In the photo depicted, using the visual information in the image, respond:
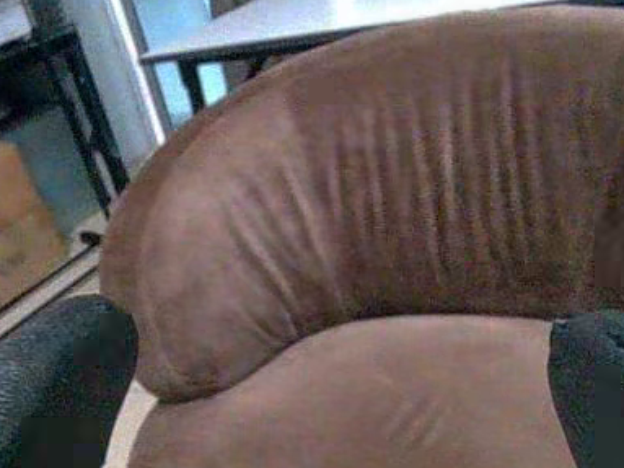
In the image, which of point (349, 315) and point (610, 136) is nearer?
point (610, 136)

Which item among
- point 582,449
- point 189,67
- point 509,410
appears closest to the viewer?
point 582,449

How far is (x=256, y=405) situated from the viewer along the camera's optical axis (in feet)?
2.62

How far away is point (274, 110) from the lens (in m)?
0.90

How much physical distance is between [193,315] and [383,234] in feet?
0.89

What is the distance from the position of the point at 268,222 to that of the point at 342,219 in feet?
0.33

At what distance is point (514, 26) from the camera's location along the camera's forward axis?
84.4 centimetres

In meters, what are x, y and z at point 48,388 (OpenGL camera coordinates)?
(-0.029, -0.017, -0.071)

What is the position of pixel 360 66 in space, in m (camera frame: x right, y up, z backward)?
(0.064, 0.220, -0.899)

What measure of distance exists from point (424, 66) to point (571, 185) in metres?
0.24

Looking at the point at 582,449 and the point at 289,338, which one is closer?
the point at 582,449

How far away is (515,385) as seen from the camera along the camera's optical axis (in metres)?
0.73

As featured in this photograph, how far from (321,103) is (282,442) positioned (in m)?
0.44

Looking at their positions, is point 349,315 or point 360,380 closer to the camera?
point 360,380

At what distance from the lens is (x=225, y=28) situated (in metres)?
1.28

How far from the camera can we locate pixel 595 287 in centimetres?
79.6

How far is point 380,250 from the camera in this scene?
2.931 feet

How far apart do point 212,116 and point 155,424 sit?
414 mm

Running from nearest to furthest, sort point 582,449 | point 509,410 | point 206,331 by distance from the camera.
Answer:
point 582,449 → point 509,410 → point 206,331

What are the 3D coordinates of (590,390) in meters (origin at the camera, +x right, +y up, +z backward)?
(0.039, -0.022, -0.091)

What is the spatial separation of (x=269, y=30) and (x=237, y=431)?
696 millimetres

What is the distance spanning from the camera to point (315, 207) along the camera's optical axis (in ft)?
2.92

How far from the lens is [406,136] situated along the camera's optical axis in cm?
86.7
